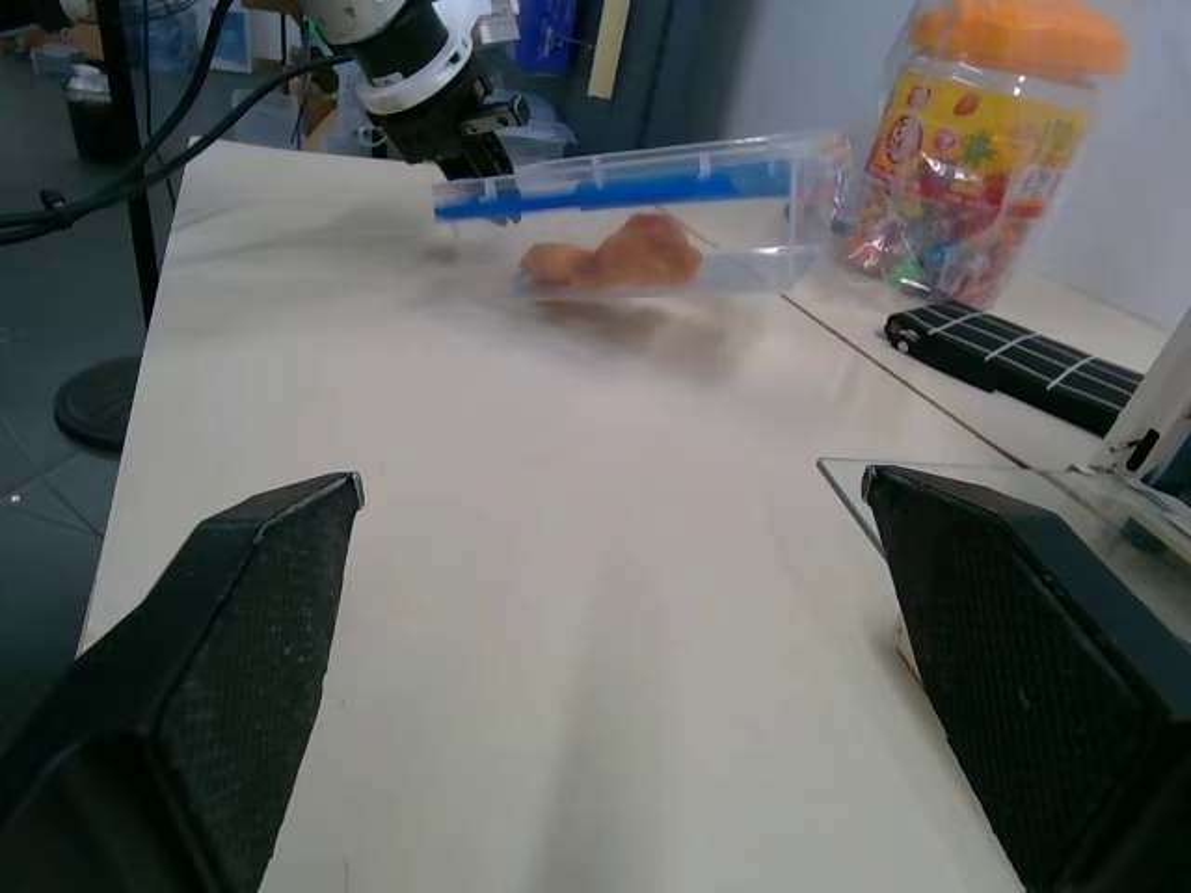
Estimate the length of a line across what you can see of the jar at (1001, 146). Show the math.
Real size ~ 14.5 cm
Endpoints: (884, 100), (1067, 172)
Size in pixels = sqrt((1067 - 884)**2 + (172 - 100)**2) = 197 px
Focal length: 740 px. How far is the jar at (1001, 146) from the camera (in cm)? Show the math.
Depth = focal length * real size / size in pixels = 740 * 14.5 / 197 = 54.5 cm
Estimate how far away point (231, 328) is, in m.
0.335
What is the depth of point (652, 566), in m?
0.248
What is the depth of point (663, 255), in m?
0.371
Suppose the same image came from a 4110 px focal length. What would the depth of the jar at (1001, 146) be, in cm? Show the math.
Depth = focal length * real size / size in pixels = 4110 * 14.5 / 197 = 302.5 cm
